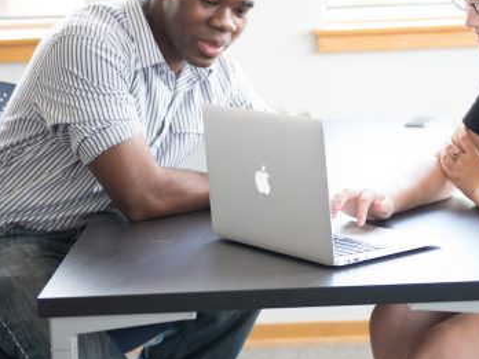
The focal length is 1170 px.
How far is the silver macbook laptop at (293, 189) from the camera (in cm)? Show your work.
Endpoints: (210, 209), (437, 245)
Physical size ≈ 35.3 cm
Size in the image = √((437 - 210)² + (245 - 209)²) = 230 px
Distance from the camera = focal length · physical size / size in the image = 1170 · 35.3 / 230 = 179.6 cm
